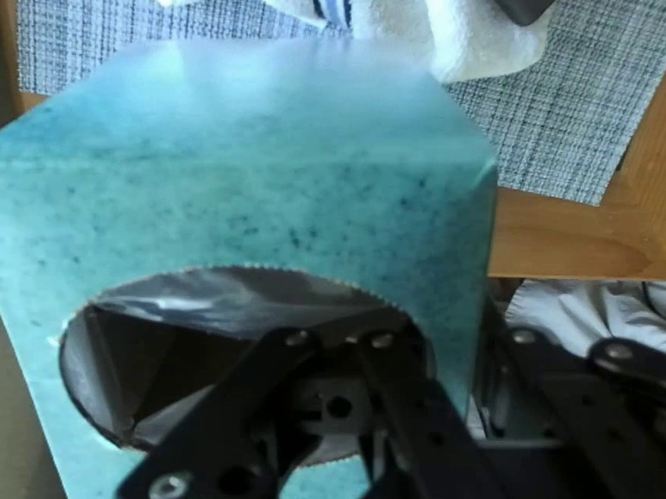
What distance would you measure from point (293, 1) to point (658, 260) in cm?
30.0

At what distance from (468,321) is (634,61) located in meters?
0.26

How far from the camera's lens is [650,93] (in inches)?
12.61

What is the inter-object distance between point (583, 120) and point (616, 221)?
0.259 ft

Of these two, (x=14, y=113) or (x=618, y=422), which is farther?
(x=14, y=113)

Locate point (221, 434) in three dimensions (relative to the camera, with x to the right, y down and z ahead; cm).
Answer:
(-1.8, 3.1, 9.6)

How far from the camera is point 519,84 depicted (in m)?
0.31

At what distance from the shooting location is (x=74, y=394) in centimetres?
13.8

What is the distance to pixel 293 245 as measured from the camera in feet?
0.38

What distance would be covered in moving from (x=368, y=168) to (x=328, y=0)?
0.17 metres

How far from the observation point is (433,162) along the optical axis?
10.9cm

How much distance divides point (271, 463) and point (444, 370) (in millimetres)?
36

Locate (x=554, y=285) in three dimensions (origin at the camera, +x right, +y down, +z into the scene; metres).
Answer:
(0.253, 0.041, 0.650)

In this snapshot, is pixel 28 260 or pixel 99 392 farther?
pixel 99 392

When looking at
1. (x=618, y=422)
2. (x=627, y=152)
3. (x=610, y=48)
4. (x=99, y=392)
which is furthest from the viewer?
(x=627, y=152)

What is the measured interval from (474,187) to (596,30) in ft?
0.80

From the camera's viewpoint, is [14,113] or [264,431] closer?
[264,431]

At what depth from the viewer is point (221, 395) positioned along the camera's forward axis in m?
0.11

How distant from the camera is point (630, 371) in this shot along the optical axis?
11.3 cm

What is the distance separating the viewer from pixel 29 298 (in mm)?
121

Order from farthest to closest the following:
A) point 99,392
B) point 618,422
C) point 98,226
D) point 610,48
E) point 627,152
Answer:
point 627,152, point 610,48, point 99,392, point 98,226, point 618,422

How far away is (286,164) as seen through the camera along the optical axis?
0.11 metres

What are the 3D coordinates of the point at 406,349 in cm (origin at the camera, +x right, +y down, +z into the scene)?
(1.5, 2.1, 12.0)
